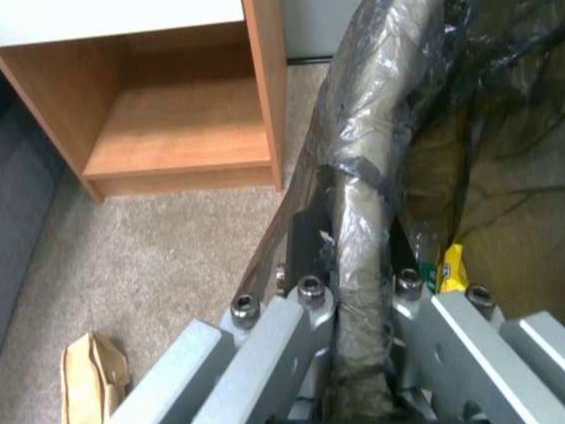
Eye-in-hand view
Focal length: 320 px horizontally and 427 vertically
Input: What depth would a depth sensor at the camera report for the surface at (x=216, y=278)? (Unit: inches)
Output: Its depth is about 22.7 inches.
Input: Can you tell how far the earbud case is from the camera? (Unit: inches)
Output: I can't spot any earbud case.
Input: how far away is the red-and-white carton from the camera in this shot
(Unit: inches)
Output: I don't see a red-and-white carton.
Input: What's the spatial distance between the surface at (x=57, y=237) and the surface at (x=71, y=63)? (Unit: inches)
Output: Somewhere around 10.1 inches.
